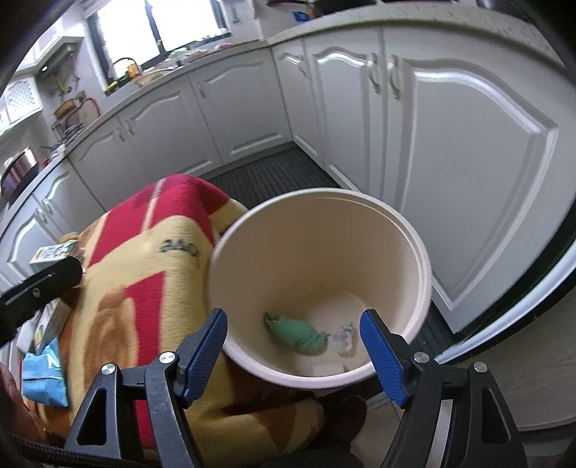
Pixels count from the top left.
Sanity check: how long is the green cloth @ 297,333 really, in cm?
=> 12.5
Range to the green cloth @ 297,333, in cm?
=> 38.5
